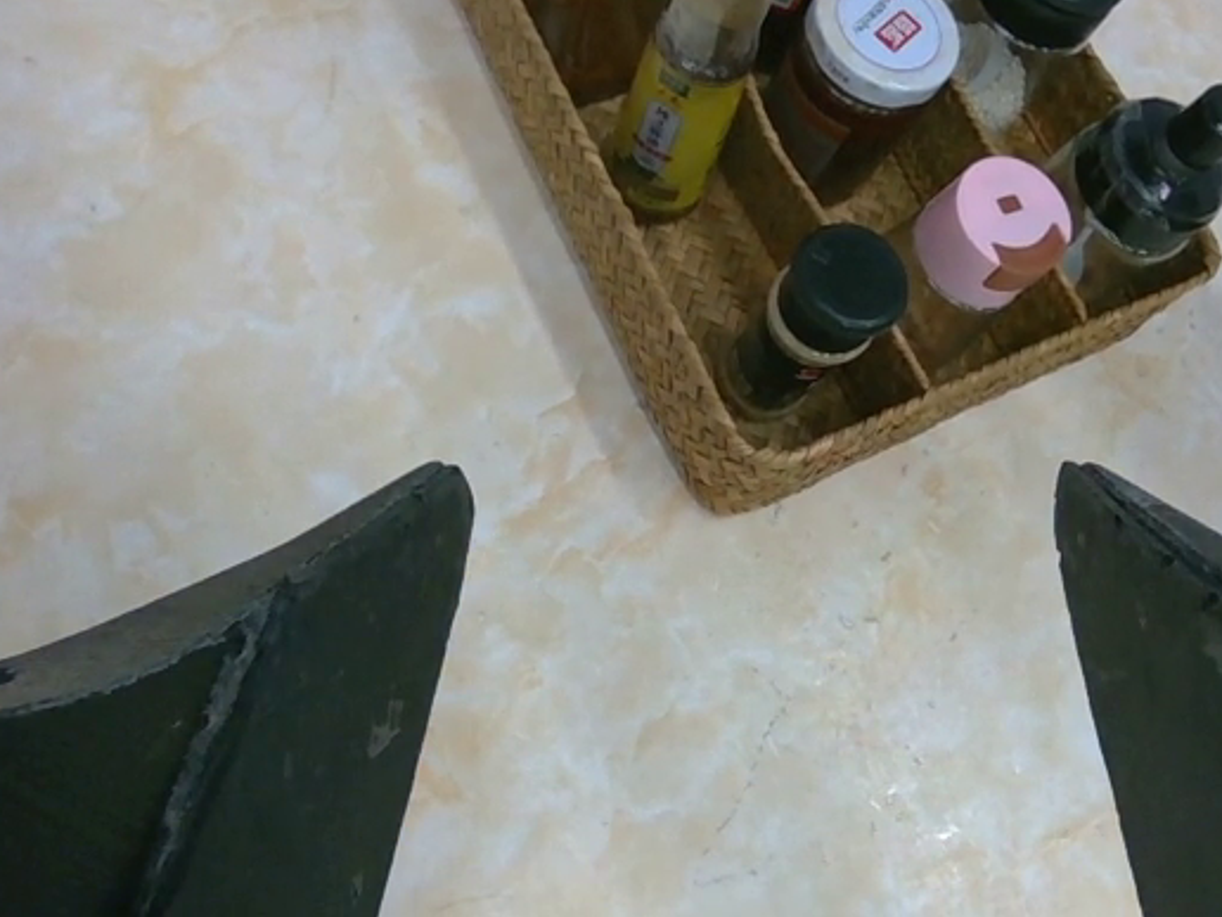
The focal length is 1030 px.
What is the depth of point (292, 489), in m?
0.365
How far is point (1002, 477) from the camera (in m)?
0.454
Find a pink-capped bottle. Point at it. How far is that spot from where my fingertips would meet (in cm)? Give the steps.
Where the fingertips would meet: at (758, 486), depth ≈ 14.9 cm
Pink-capped bottle: at (993, 233), depth ≈ 36.0 cm
Forward = object depth - fingertip depth = 36.0 - 14.9 = 21.1 cm
Right of the fingertips ≈ 8.3 cm
Down from the fingertips ≈ -6.1 cm
Straight-line distance = √(forward² + right² + down²) = √(21.1² + 8.3² + (-6.1)²) = 23.5 cm
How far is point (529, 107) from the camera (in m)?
0.414
